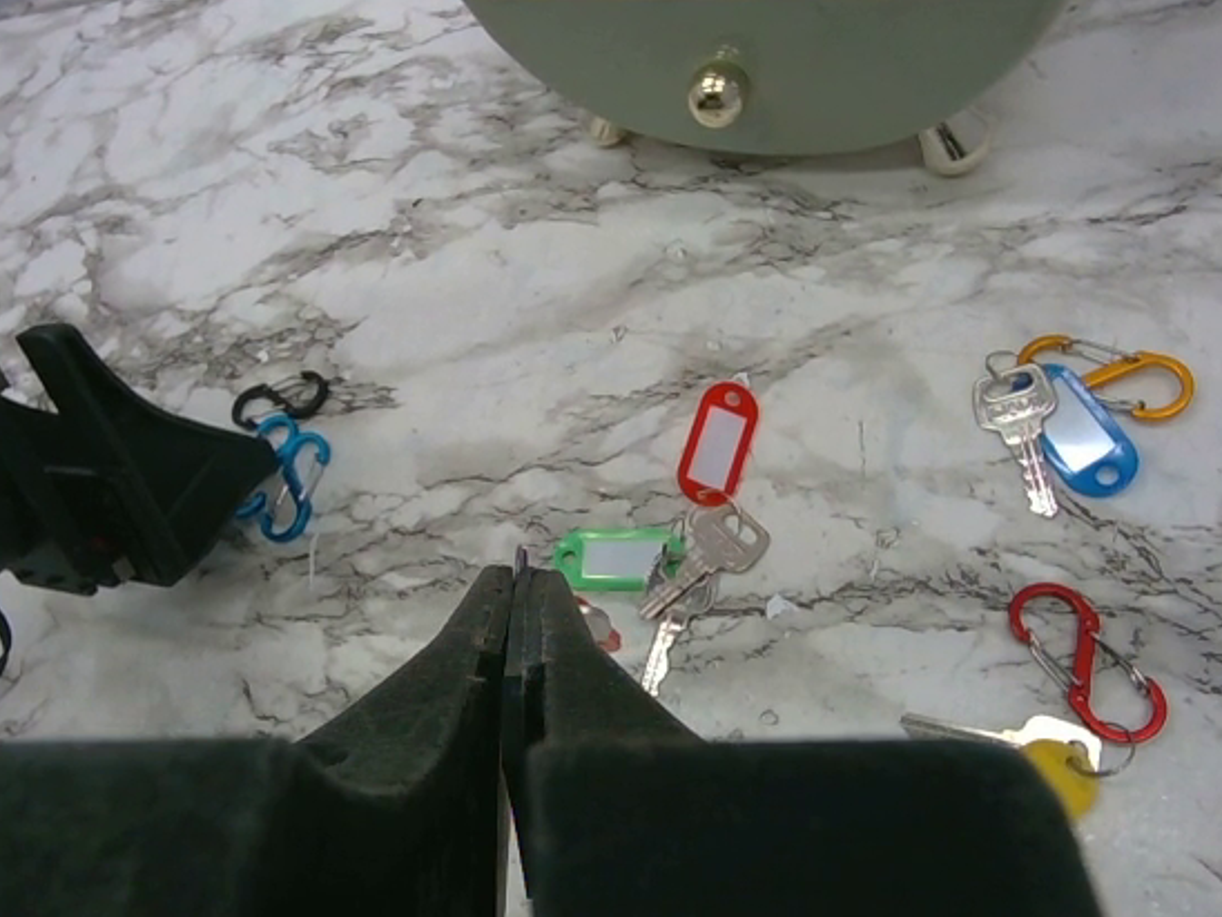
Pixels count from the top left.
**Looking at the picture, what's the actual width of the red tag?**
2.3 cm

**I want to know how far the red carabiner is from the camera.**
25.4 cm

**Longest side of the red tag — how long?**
4.8 cm

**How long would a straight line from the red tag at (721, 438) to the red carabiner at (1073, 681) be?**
13.6 cm

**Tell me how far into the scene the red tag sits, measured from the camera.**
32.3 cm

